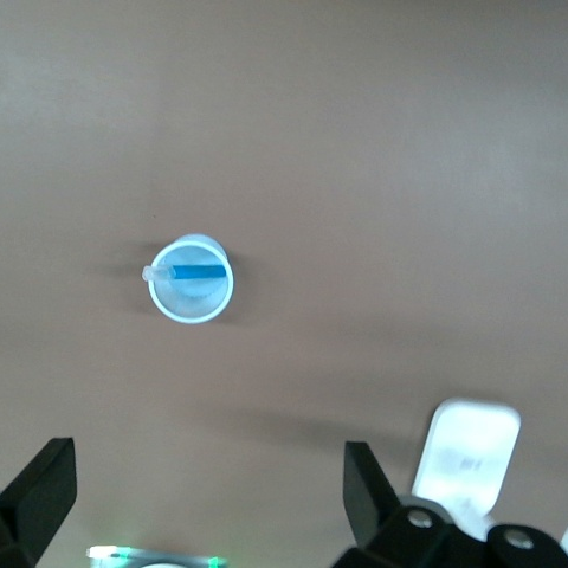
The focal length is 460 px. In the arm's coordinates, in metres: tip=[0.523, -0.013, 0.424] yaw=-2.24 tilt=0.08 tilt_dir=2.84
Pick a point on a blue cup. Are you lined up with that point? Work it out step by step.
Blue cup: at (188, 308)
Spot straight below the gripper: (222, 272)
Error right in the picture ≈ -0.040 m
Error up in the picture ≈ -0.036 m
Picture right, in the arm's axes = (cos(yaw), sin(yaw)) = (cos(-2.24), sin(-2.24)) = (-0.620, -0.784)
Picture up, in the arm's axes = (-sin(yaw), cos(yaw)) = (0.784, -0.620)
Move = error right · picture right + error up · picture up = -0.040 · (-0.620, -0.784) + (-0.036) · (0.784, -0.620) = (-0.003, 0.054) m
Goal = tip + move = (0.523, -0.013) + (-0.003, 0.054) = (0.520, 0.041) m
Length of the move = √((-0.003)² + 0.054²) = 0.054 m
Lined up (within 0.02 m)? 0.054 ≥ 0.02, so no
